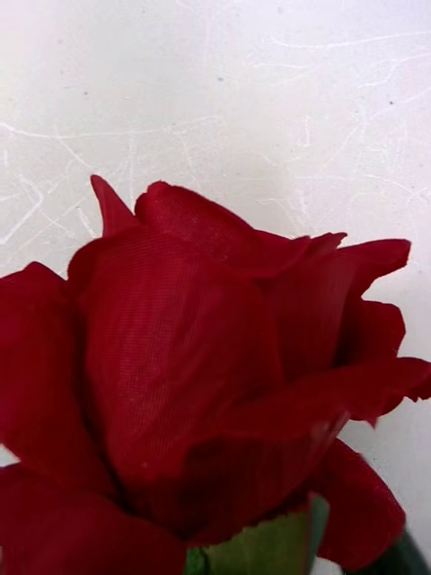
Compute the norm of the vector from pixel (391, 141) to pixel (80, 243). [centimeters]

10.8

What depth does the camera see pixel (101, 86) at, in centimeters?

11.3

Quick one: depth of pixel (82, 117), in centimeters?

11.2

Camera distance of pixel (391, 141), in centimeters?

11.8

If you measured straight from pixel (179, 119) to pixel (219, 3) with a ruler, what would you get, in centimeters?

4.4

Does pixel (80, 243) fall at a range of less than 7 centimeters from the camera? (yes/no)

No

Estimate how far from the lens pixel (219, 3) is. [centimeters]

11.7

